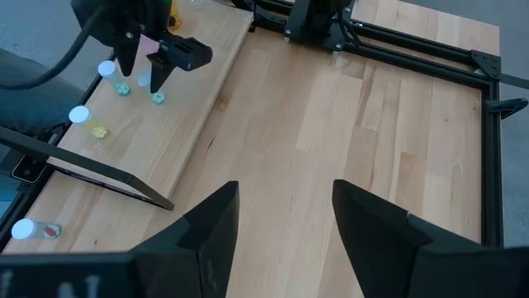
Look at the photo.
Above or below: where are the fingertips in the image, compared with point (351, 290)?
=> above
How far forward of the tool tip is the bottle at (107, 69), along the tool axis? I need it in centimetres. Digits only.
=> 32
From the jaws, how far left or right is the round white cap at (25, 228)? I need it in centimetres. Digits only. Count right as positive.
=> -33
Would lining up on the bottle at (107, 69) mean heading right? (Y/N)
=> N
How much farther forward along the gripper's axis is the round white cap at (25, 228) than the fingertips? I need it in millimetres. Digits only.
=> 198
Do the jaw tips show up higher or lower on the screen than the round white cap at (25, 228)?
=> higher
